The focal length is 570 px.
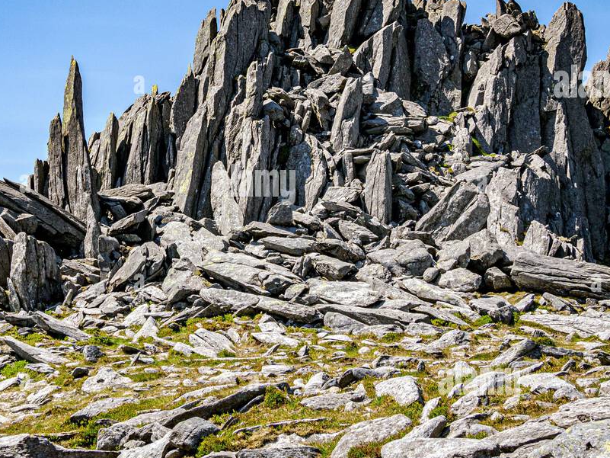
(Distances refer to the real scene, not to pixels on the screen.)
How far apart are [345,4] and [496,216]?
3902 centimetres

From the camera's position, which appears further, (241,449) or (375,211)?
(375,211)

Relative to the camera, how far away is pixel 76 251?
159ft

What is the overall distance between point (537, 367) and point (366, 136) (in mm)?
40364

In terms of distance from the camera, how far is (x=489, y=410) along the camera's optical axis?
17677 mm

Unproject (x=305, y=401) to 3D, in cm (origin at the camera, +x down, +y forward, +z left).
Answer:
(616, 2057, 3)

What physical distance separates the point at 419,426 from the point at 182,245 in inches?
1318

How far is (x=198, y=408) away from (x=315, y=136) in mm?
43763

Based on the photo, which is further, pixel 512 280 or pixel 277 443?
pixel 512 280

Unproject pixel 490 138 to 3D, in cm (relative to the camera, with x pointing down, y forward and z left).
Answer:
(-1021, 6616, -2070)

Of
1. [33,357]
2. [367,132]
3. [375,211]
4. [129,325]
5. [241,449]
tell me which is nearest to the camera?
[241,449]

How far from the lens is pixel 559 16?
252 ft

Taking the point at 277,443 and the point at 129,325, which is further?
the point at 129,325

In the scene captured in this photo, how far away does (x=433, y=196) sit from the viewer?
53087 mm

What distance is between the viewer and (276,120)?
59114 millimetres

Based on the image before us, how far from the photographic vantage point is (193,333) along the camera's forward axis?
107 ft

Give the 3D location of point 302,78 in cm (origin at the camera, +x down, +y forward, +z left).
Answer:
(-1792, 6816, 36)

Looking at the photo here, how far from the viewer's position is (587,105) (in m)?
76.9

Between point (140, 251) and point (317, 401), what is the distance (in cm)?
2766

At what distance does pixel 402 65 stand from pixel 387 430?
2450 inches

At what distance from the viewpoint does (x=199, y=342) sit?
31.3 metres

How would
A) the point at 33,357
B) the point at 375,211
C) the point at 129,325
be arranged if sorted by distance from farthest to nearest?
the point at 375,211 > the point at 129,325 > the point at 33,357

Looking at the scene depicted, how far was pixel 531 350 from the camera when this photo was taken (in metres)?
25.2
